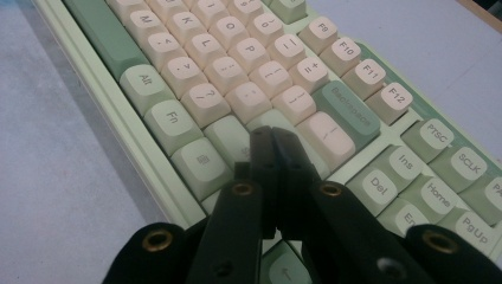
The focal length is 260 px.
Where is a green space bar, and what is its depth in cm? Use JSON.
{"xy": [114, 44], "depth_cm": 12.3}
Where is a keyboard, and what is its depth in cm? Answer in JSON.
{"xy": [201, 70], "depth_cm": 13.1}
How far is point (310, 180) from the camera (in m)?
0.07
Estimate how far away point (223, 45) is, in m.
0.14
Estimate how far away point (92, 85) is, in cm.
11.9
